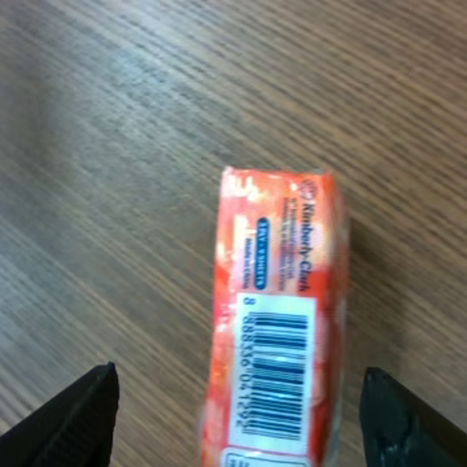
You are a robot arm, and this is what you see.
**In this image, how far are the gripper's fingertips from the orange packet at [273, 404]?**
About 1.3 centimetres.

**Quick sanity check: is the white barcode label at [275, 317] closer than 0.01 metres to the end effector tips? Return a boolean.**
False

